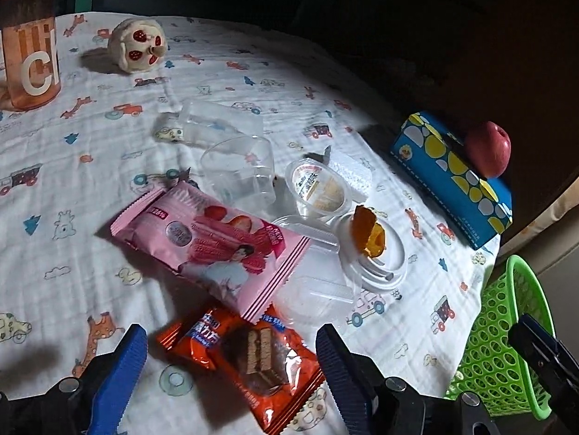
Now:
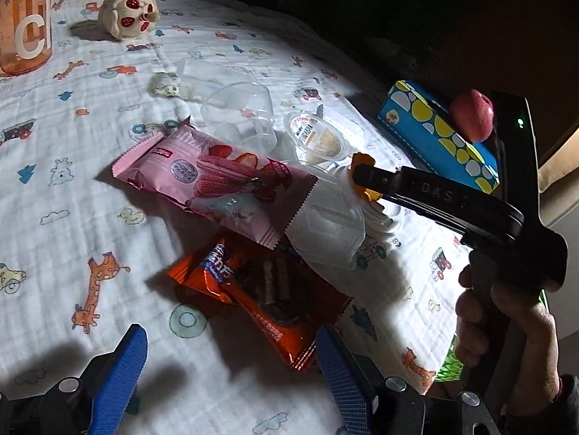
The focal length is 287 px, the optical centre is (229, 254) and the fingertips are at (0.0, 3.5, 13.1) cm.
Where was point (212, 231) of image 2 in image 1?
[202, 299]
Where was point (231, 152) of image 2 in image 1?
[225, 215]
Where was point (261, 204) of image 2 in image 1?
[250, 275]
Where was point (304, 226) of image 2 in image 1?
[293, 294]
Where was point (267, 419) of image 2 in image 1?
out of view
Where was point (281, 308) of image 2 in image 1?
[261, 377]
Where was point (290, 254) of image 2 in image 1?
[275, 325]
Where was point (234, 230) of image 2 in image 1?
[221, 302]
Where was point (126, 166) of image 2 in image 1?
[123, 225]
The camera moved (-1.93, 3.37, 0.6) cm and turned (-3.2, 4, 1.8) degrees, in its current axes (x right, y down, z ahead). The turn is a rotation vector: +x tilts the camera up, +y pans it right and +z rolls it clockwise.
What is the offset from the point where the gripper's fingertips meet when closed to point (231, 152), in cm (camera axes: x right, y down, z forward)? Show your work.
Same point in image 1: (225, 215)
Lens distortion: too large to triangulate
Estimated depth ≈ 19.8 cm
Right of the camera ≈ 0.1 cm
Down from the camera ≈ -7.3 cm
Offset = (right, down, depth) − fingertips = (0.1, -7.3, 19.8) − (0.0, 3.5, 13.1) = (0.1, -10.8, 6.7) cm
Would closing now pinch that exact spot? no
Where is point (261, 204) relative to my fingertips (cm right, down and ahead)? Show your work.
Same point in image 1: (250, 275)
Lens distortion: small
Without the rotation = (250, 275) rotated by (3.2, -4, -1.8) degrees = (230, 259)
Shift in y = 259 − 204 = 55 px
Pixels from centre = 259 − 254 = 5 px
Depth = (focal length × move down − pixels from centre × move ahead) / shift = (287 × 3.37 − 5 × 0.6) / 55 = (967.19 − 3) / 55 = 964.19 / 55 = 17.5 cm
Right of the camera = (x − centre x) × depth / focal length = (261 − 229) × 17.5 / 287 = 2.0 cm
Down from the camera = (y − centre y) × depth / focal length = (204 − 254) × 17.5 / 287 = -3.0 cm
Offset = (right, down, depth) − fingertips = (2.0, -3.0, 17.5) − (0.0, 3.5, 13.1) = (2.0, -6.5, 4.4) cm
Would closing now pinch that exact spot? no
